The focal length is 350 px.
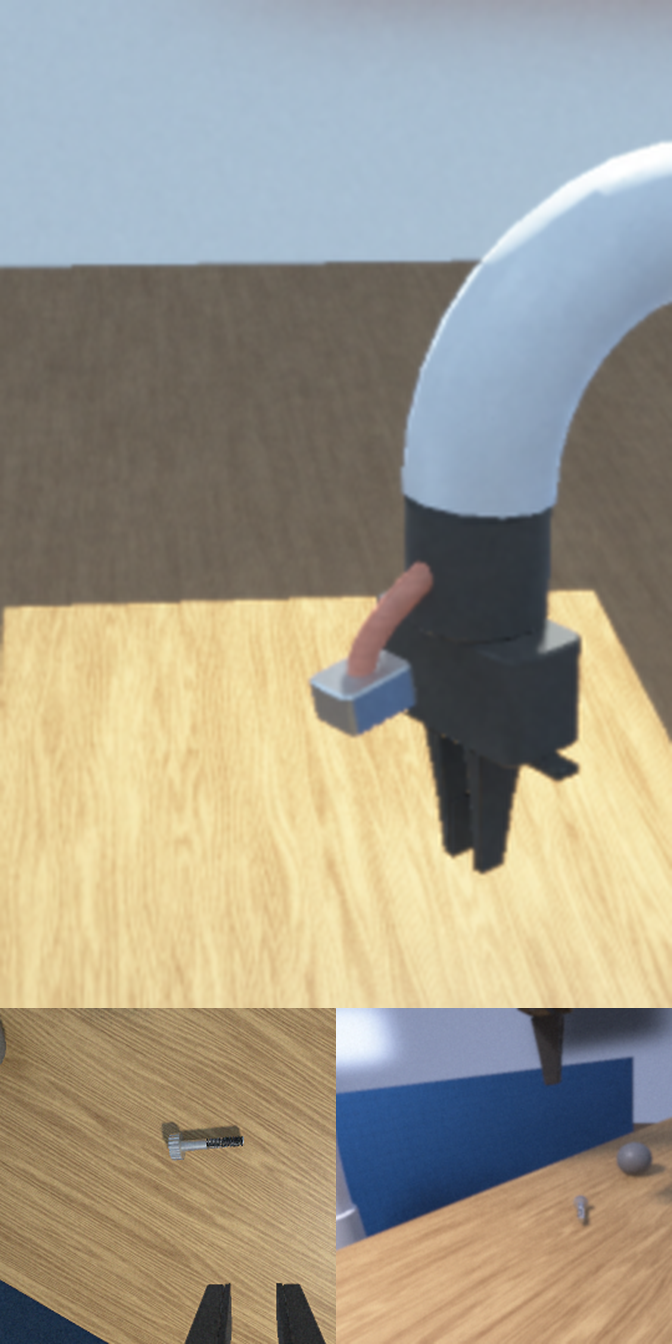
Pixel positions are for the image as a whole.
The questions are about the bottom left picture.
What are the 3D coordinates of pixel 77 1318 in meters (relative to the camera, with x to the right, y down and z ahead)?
(-0.086, 0.142, 0.400)

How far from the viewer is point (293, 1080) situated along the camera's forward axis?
0.930 feet

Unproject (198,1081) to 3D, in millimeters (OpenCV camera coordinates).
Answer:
(27, -83, 306)

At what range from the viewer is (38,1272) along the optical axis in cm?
39.7

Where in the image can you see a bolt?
(183,1144)

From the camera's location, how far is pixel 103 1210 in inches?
14.22

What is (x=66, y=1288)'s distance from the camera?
0.394 m

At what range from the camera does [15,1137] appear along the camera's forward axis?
0.365 metres

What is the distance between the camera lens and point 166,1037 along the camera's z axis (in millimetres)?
303

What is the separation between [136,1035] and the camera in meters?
0.310

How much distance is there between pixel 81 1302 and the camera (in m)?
0.394
